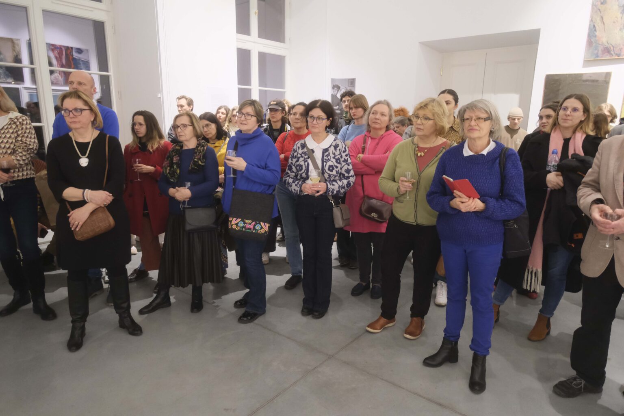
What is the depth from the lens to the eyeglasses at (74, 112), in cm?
267.0
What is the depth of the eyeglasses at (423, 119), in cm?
276.4
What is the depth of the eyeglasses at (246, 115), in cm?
300.8
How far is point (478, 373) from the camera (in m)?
2.475
